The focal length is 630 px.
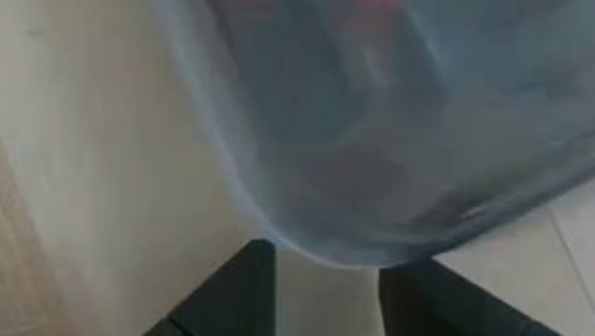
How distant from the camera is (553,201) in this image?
0.436 feet

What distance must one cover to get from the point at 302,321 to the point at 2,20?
0.08 meters

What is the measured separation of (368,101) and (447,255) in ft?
0.11

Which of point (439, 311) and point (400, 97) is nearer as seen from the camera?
point (439, 311)

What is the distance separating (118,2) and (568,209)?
101mm

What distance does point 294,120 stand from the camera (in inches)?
4.70

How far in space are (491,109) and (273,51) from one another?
4.7cm

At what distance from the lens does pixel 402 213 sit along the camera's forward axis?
121mm

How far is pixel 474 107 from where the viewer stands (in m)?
0.13

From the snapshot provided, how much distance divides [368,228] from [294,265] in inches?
0.61

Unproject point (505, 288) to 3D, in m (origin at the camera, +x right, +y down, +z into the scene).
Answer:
(0.041, 0.024, 0.125)

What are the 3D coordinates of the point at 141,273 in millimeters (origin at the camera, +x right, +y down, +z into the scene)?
(-27, 18, 107)

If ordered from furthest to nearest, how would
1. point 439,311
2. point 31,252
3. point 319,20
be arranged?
point 319,20 → point 31,252 → point 439,311

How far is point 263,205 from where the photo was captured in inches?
4.51

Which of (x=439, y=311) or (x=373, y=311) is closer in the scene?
(x=439, y=311)

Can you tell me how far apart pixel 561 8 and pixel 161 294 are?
103mm

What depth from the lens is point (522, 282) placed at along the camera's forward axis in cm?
12.7

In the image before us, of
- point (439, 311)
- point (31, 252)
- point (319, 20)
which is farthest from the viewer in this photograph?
point (319, 20)

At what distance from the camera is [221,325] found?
7.3 centimetres

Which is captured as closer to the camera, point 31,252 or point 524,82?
point 31,252

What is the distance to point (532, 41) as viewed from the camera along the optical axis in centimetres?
13.4

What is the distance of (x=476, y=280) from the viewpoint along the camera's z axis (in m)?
0.12

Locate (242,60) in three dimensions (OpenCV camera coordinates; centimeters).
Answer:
(-1.1, -2.0, 11.8)
